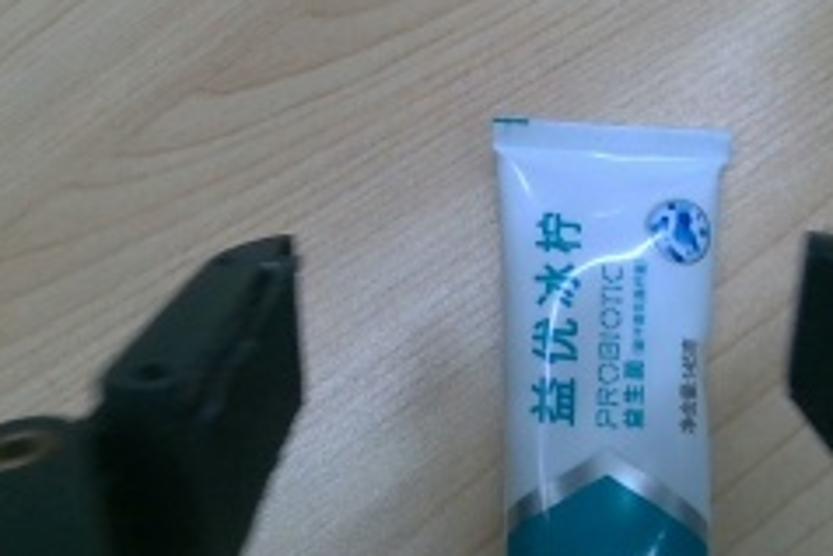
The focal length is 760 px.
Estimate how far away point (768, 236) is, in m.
0.150
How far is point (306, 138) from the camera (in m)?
0.165
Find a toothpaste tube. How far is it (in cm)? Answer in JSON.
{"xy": [607, 187], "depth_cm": 14.3}
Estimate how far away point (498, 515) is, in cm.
14.5
